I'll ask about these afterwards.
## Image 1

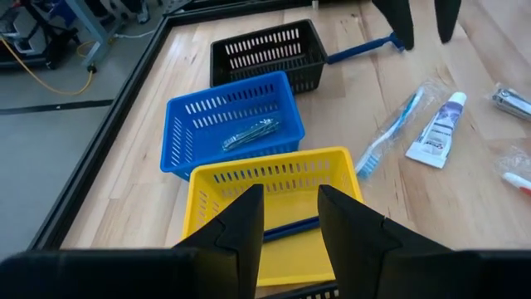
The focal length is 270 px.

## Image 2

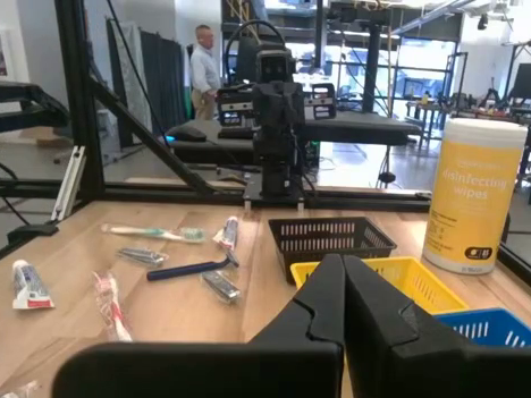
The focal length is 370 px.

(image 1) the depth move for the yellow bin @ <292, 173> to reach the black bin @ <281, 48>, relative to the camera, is farther
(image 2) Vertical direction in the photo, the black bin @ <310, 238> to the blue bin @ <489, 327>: down.
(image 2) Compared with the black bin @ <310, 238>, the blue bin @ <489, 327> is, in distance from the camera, closer.
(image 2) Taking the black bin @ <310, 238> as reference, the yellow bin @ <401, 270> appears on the right side in the photo.
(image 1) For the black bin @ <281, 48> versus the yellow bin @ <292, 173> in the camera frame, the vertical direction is up.
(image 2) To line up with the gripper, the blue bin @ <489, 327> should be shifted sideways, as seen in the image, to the left.
